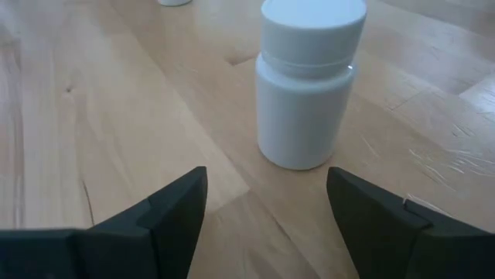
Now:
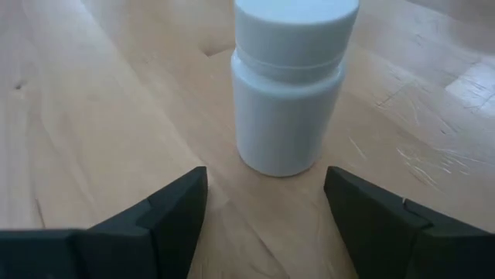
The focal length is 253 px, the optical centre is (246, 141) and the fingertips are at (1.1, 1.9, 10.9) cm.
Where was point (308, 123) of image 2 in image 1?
[322, 118]
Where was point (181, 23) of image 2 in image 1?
[209, 37]
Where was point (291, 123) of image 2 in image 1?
[307, 117]
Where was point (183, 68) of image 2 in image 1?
[211, 76]
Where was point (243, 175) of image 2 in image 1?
[263, 168]
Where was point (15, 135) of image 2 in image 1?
[66, 130]
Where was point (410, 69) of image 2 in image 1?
[424, 78]
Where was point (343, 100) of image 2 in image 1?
[358, 104]
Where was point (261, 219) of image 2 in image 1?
[279, 207]
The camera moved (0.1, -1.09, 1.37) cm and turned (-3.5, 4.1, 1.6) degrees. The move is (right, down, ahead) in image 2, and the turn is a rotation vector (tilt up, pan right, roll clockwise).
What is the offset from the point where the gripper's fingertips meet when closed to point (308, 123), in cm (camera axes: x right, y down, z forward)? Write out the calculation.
Same point in image 1: (322, 118)
Lens distortion: small
With the camera's turn undone = (322, 118) rotated by (3.5, -4.1, -1.6) degrees = (302, 101)
Disparity in y = 101 - 123 = -22 px
Pixels from centre = 101 - 141 = -40 px
Depth = (focal length · move down - pixels from centre · move ahead) / disparity = (253 · (-1.09) - (-40) · 1.37) / (-22) = (-275.77 - (-54.8)) / (-22) = -220.97 / (-22) = 10.0 cm
Right of the camera = (x - centre x) · depth / focal length = (308 - 246) · 10.0 / 253 = 2.5 cm
Down from the camera = (y - centre y) · depth / focal length = (123 - 141) · 10.0 / 253 = -0.7 cm
Offset = (right, down, depth) - fingertips = (2.5, -0.7, 10.0) - (1.1, 1.9, 10.9) = (1.4, -2.6, -0.9) cm
Between the fingers? no
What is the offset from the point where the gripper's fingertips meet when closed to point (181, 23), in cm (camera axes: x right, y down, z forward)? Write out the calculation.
Same point in image 1: (209, 37)
Lens distortion: small
With the camera's turn undone = (209, 37) rotated by (3.5, -4.1, -1.6) degrees = (186, 18)
Disparity in x = 186 - 181 = 5 px, too small to triangulate
Depth ≈ 25.2 cm
Right of the camera = (x - centre x) · depth / focal length = (181 - 246) · 25.2 / 253 = -6.5 cm
Down from the camera = (y - centre y) · depth / focal length = (23 - 141) · 25.2 / 253 = -11.8 cm
Offset = (right, down, depth) - fingertips = (-6.5, -11.8, 25.2) - (1.1, 1.9, 10.9) = (-7.6, -13.7, 14.3) cm
Between the fingers? no
